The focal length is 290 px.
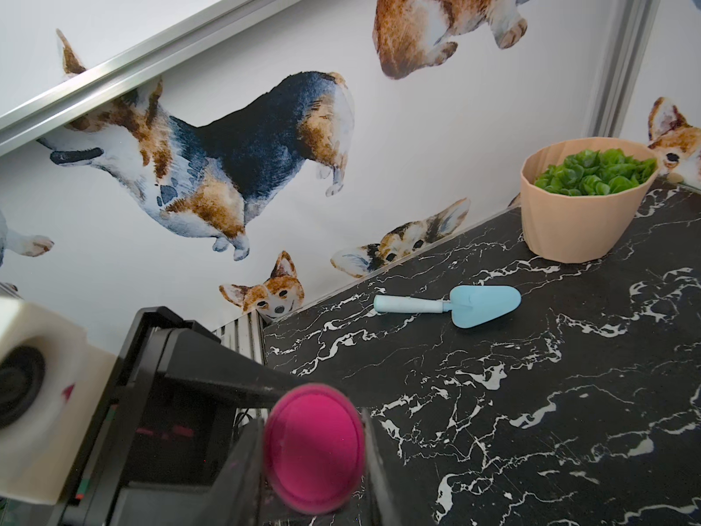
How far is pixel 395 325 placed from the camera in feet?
1.52

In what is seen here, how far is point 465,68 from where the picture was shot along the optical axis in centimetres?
44.9

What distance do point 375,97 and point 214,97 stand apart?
21.8 cm

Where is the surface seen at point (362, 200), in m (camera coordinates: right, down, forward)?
(0.016, -0.100, 0.510)

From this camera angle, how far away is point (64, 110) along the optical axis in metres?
0.30

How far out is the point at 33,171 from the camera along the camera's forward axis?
1.081 ft

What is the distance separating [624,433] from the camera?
0.32 meters

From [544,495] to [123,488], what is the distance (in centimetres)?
36.0

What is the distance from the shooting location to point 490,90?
1.576 feet

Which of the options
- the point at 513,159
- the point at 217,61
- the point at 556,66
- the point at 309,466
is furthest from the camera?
the point at 513,159

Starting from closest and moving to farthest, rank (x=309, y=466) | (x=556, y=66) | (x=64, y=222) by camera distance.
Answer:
(x=309, y=466) < (x=64, y=222) < (x=556, y=66)

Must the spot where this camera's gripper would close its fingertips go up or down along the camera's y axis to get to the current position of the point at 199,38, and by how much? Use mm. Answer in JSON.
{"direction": "up", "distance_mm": 287}

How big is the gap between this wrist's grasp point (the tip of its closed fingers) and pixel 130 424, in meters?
0.07

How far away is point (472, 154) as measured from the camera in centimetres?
53.2

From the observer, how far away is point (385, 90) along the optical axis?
42.7 centimetres

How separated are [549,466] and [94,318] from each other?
65.9 cm

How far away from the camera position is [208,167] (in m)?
0.40

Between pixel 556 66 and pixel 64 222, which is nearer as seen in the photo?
pixel 64 222

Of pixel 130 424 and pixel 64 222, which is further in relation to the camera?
pixel 64 222

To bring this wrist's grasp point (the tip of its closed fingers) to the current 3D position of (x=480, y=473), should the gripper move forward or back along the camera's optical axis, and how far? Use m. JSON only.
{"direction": "forward", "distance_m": 0.227}

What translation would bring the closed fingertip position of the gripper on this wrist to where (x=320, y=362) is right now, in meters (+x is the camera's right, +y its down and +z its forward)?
(-0.039, 0.092, 0.358)

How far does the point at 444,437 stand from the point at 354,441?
0.32 meters

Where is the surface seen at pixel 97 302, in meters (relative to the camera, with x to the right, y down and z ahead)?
(-0.422, 0.061, 0.445)

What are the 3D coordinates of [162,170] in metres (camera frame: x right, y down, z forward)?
(-0.260, -0.118, 0.379)

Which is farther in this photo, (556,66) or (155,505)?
(556,66)

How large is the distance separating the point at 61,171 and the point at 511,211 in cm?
68.9

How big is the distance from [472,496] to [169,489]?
31.8 centimetres
